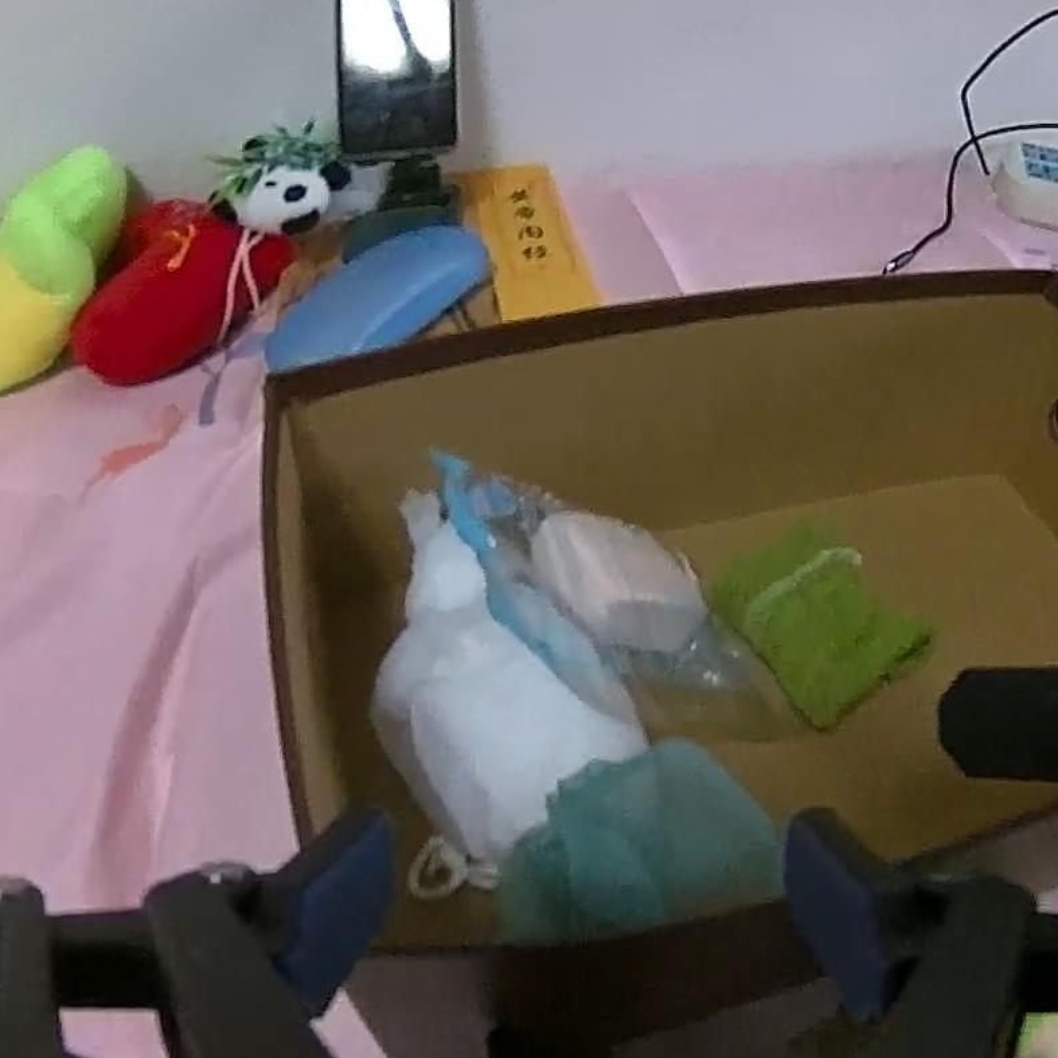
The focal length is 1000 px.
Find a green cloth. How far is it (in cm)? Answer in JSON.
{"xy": [797, 596], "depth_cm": 35.5}
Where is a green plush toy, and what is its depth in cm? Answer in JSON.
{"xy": [7, 330], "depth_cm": 48.8}
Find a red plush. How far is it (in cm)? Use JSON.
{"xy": [178, 293], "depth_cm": 51.8}
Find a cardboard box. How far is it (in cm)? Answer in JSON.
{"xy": [1022, 475], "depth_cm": 44.8}
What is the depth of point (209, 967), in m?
0.079
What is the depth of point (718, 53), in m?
0.638
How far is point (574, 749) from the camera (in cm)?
29.9
